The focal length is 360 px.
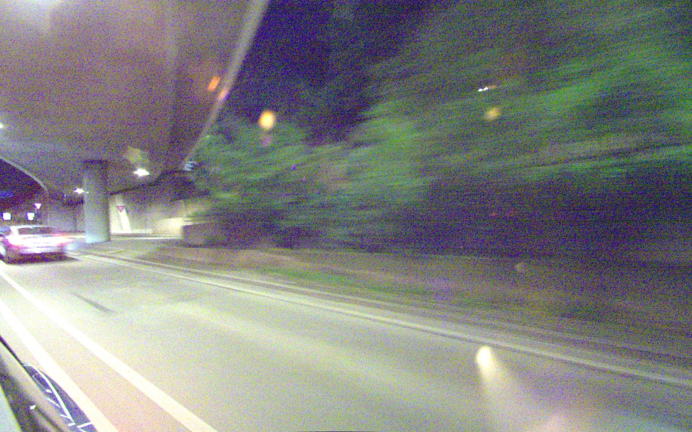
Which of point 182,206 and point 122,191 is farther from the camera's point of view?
point 122,191

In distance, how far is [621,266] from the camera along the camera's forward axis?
181 inches

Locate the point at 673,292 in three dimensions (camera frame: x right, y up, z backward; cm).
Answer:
(396, -90, -428)

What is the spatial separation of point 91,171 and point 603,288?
26.2 m

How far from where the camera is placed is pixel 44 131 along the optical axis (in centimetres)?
1496

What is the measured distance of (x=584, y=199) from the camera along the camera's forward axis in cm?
538

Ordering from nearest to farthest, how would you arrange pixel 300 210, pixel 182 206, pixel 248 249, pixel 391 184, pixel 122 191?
pixel 391 184
pixel 300 210
pixel 248 249
pixel 182 206
pixel 122 191

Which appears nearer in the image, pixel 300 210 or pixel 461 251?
pixel 461 251

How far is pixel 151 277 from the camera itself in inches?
403

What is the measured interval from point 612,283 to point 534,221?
4.81 ft

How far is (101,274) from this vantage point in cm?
1094

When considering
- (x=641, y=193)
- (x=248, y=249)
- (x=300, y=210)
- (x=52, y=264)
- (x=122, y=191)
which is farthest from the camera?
(x=122, y=191)

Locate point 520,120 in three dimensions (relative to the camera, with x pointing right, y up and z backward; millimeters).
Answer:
(2704, 1384, -5389)

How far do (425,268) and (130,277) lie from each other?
8313 millimetres

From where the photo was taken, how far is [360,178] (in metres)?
7.15

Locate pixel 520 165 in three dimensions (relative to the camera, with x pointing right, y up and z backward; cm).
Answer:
(287, 77, -574)

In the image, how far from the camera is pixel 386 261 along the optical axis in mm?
6942

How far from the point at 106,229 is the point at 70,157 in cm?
464

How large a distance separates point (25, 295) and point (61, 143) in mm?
12564

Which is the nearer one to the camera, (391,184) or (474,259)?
(474,259)

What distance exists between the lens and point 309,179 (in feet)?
26.4

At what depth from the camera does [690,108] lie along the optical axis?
15.7ft

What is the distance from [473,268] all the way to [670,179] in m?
2.67
